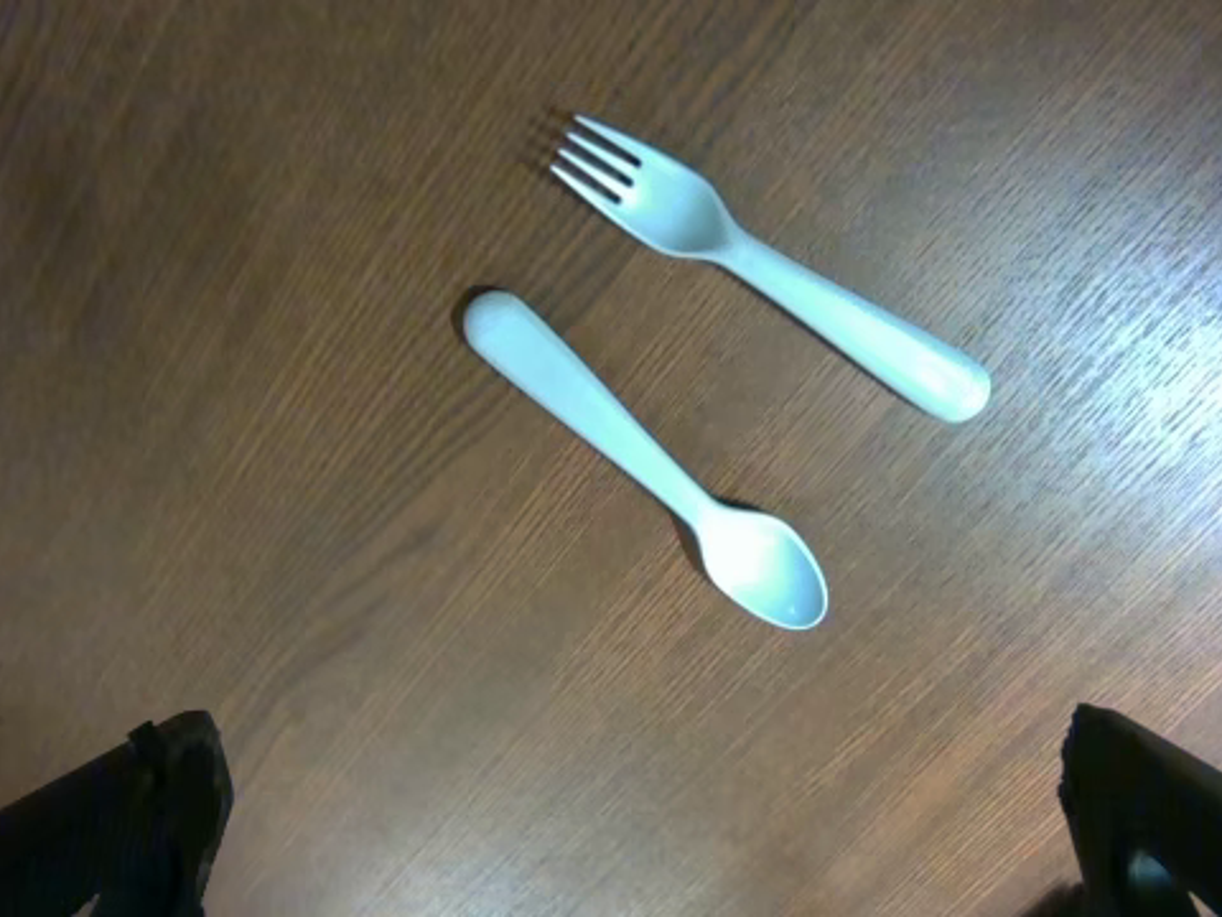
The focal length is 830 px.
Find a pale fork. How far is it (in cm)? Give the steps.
Pixel: (650, 192)
Opposite edges: (563, 143), (986, 397)
Size in the image = sqrt((986 - 563)^2 + (397 - 143)^2) = 493 px
True size ≈ 15.9 cm
Distance from the camera = focal length * true size / size in the image = 830 * 15.9 / 493 = 26.8 cm
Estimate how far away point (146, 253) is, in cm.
25.9
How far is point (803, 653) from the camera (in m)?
0.314
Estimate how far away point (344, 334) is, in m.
0.268
